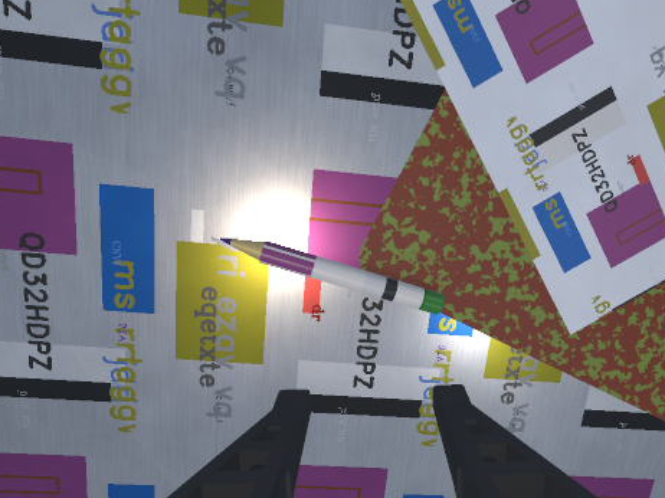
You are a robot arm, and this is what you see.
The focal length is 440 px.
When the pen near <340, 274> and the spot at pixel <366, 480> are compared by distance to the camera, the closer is the pen near <340, 274>.
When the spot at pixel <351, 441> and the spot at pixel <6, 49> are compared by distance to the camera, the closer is the spot at pixel <6, 49>.
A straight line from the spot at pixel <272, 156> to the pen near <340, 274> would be 5.9 cm long.
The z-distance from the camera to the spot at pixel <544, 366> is 21.6 cm.
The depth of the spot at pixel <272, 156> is 19.4 cm.
